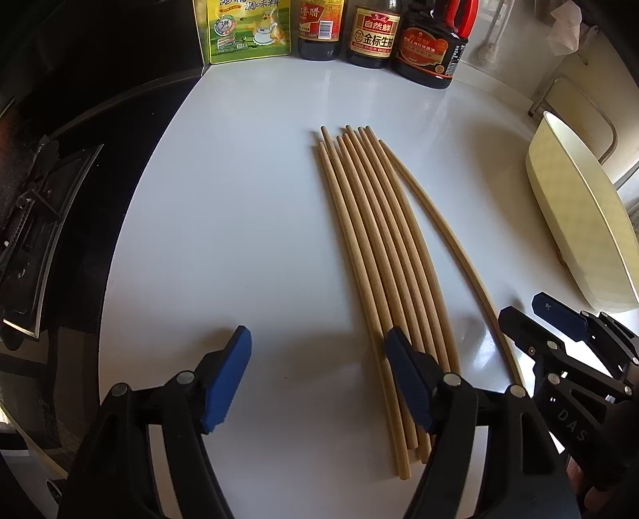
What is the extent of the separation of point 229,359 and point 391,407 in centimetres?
8.8

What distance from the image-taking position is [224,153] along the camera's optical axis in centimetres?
17.4

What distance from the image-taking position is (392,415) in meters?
0.111

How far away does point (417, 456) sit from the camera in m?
0.102

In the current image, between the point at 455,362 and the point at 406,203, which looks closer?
the point at 455,362

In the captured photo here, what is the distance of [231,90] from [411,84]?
0.795 ft

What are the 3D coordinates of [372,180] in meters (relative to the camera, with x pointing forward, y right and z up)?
(0.167, 0.039, 0.063)

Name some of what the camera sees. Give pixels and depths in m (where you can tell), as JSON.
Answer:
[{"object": "green seasoning pouch", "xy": [243, 31]}, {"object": "bundled chopsticks", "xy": [375, 255], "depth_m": 0.147}]

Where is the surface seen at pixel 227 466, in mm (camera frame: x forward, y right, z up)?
(95, -51, -110)

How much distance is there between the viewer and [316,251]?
0.482 ft

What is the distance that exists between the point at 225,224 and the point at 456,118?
29.9cm

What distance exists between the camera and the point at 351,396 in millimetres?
117

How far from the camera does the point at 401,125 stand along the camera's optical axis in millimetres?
207

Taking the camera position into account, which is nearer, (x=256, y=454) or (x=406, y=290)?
(x=256, y=454)

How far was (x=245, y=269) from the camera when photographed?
13.9 centimetres

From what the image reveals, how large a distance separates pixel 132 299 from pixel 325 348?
127mm

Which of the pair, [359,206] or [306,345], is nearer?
[306,345]

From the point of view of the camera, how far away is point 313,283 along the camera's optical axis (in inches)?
5.48
